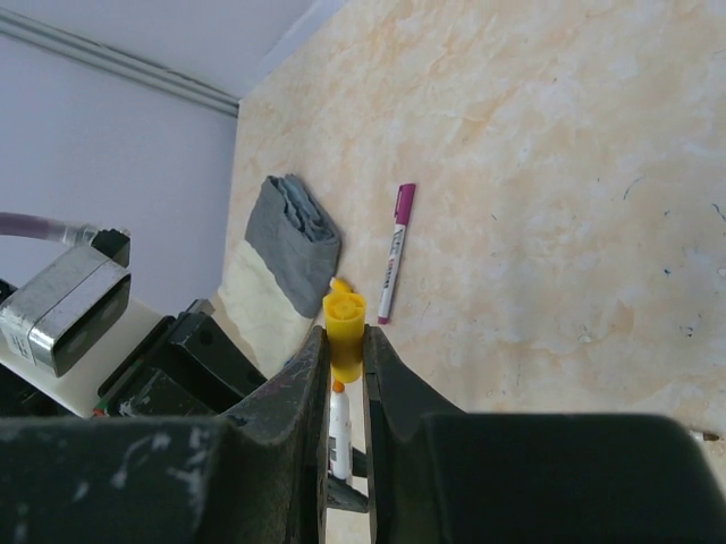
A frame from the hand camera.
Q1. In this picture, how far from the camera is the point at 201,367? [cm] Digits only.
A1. 21.6

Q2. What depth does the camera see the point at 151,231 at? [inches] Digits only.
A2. 31.7

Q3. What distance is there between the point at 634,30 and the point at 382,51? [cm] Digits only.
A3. 28.6

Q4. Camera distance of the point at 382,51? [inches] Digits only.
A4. 20.1

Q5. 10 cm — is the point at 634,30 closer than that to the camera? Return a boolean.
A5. false

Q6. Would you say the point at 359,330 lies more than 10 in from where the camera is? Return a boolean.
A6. false

